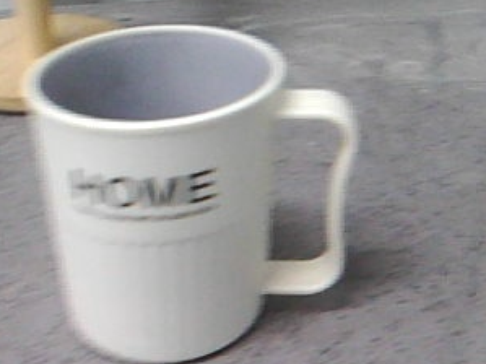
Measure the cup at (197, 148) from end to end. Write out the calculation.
Actual size ≈ 11.7 cm
Endpoints: (175, 26), (232, 342)
Apparent size = √((232 - 175)² + (342 - 26)²) = 321 px
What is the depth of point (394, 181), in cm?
39.0
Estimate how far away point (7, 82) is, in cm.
47.6
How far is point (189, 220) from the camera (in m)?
0.255
